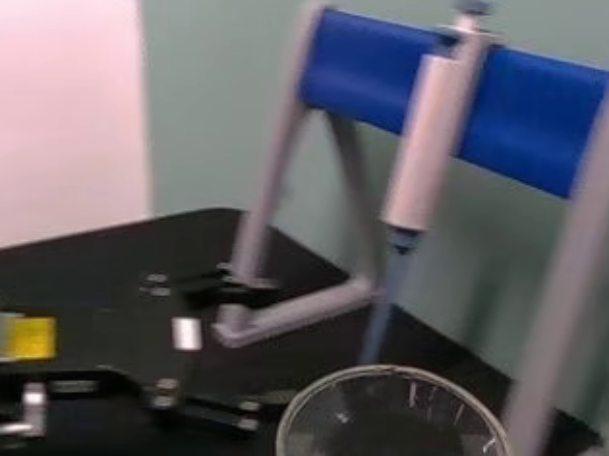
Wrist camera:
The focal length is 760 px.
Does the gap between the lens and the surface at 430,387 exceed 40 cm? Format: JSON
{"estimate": false}
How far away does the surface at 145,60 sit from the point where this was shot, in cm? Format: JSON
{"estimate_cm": 109.2}
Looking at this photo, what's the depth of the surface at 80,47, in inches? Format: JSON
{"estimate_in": 41.0}
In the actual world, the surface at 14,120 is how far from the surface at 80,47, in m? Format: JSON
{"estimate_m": 0.131}
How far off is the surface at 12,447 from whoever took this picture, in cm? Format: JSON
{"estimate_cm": 50.5}
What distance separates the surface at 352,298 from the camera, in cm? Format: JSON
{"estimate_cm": 69.5}
